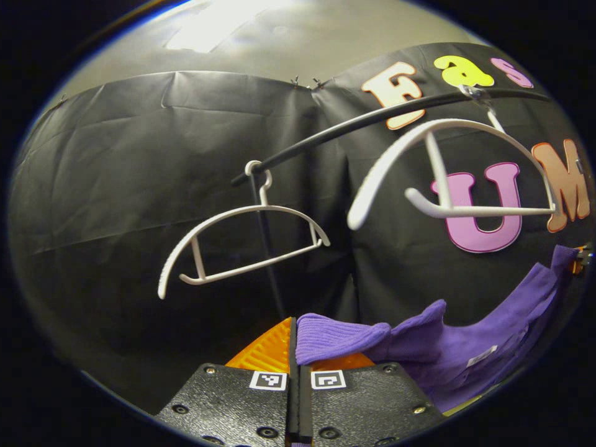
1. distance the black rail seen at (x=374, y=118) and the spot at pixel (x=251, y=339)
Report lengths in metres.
About 0.597 metres apart.
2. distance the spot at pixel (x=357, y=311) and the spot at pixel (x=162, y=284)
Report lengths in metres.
About 0.802 metres apart.
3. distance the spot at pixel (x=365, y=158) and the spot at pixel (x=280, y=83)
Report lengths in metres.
About 0.592 metres apart.
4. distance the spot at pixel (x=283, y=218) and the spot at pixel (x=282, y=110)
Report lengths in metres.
About 0.517 metres apart.
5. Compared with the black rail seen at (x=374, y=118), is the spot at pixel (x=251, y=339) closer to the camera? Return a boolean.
False
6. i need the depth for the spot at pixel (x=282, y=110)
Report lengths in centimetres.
It's about 67.4 centimetres away.
